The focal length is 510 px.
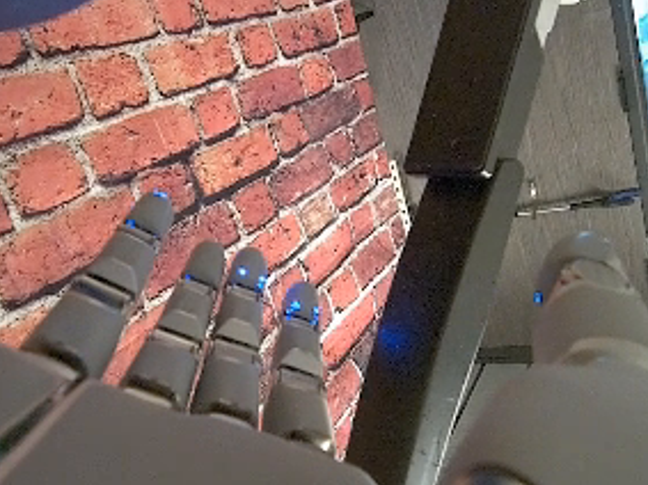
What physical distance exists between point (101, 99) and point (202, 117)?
154mm

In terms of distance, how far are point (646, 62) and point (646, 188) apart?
0.362 m

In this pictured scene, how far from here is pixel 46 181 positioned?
20.27 inches

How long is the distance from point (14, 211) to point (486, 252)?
1.540 feet

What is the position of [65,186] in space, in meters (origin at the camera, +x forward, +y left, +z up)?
(0.530, 0.279, 0.055)

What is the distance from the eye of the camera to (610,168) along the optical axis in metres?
1.864

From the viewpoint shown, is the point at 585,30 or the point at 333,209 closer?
the point at 333,209

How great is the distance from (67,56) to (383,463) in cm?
55.9

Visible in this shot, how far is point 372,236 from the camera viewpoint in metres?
1.029

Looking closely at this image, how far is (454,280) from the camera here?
0.596 ft

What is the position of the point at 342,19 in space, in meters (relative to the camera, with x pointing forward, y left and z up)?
(1.048, -0.029, 0.396)

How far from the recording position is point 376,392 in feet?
0.611

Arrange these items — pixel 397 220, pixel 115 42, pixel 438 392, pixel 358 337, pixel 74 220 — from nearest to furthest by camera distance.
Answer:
pixel 438 392 < pixel 74 220 < pixel 115 42 < pixel 358 337 < pixel 397 220

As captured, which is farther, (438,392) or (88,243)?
(88,243)

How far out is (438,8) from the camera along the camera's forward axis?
77.43 inches

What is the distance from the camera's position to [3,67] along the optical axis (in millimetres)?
503

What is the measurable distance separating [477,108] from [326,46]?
86.5cm

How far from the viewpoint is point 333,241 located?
924 millimetres

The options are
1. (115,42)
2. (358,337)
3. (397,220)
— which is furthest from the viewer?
(397,220)

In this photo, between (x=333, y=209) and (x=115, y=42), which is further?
(x=333, y=209)

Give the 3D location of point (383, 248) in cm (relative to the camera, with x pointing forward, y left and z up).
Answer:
(106.2, -11.6, -1.5)

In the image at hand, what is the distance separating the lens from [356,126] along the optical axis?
104.6 cm

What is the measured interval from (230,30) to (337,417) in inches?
23.41
